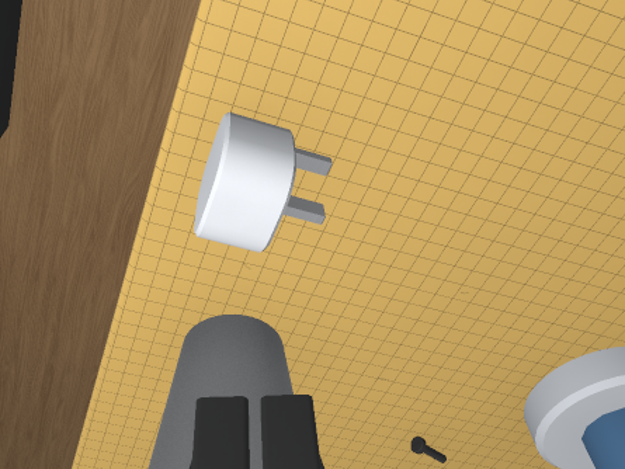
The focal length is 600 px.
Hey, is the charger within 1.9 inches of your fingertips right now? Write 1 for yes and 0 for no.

0

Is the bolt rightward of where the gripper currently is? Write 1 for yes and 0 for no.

1

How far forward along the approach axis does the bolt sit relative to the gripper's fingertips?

Roughly 5.4 inches.

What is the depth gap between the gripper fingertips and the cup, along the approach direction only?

Roughly 4.2 inches.

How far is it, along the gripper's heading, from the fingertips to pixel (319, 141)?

Roughly 5.6 inches.

